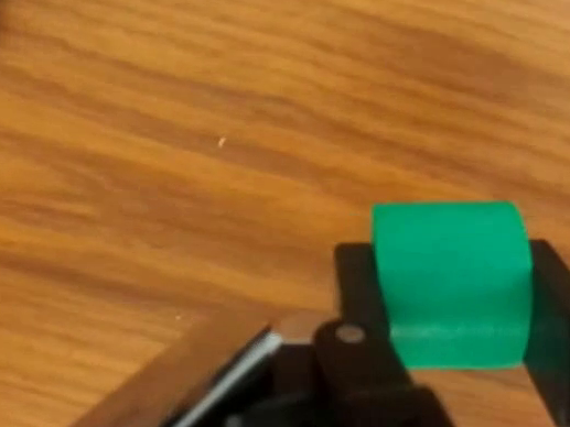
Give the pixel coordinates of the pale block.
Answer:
No pale block in this image
Find the distance between the green block seen at column 452, row 285 and pixel column 471, row 332. (Unit: m)
Answer:
0.010m
